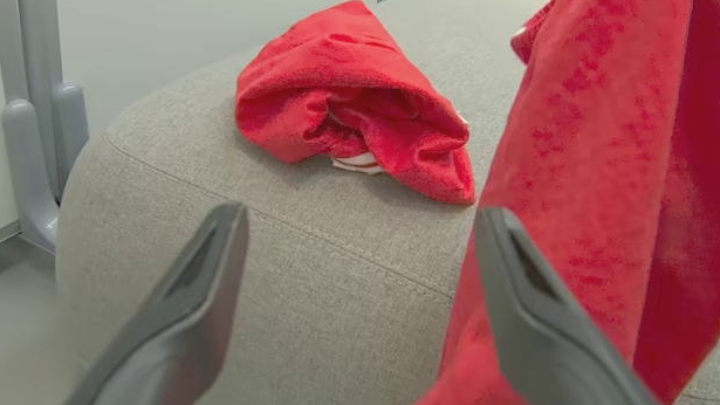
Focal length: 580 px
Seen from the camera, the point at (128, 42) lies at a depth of 30 inches.
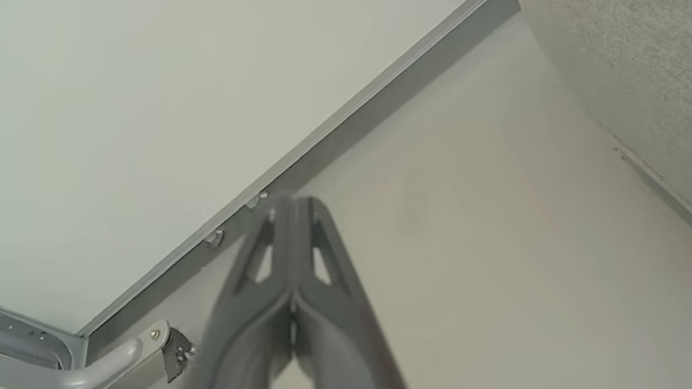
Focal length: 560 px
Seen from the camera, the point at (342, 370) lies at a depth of 3 inches.
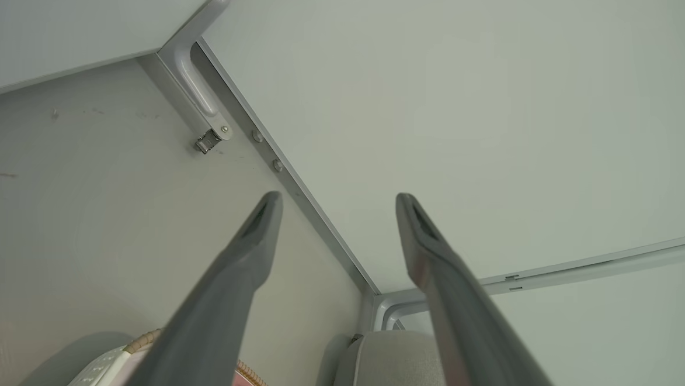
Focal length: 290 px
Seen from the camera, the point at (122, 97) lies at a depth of 19 inches.
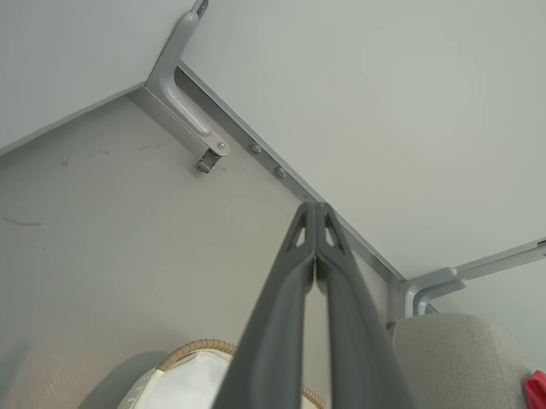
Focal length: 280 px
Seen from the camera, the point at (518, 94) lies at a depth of 18 inches.
